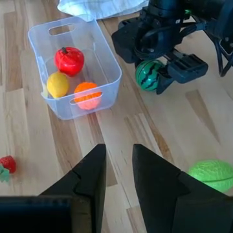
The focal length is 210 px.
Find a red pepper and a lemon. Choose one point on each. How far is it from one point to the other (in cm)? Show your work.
Red pepper: pixel (70, 59), depth ≈ 40.7 cm
Lemon: pixel (58, 85), depth ≈ 38.7 cm
Gap in the image plane ≈ 5.6 cm
Depth gap = 40.7 - 38.7 = 2.0 cm
Distance = sqrt(gap in the image plane^2 + depth gap^2) = sqrt(5.6^2 + 2.0^2) = 5.9 cm
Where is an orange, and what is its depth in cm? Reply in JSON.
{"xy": [87, 94], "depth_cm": 34.2}
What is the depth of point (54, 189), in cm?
6.3
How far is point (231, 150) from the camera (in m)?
0.36
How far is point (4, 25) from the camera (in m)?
0.56
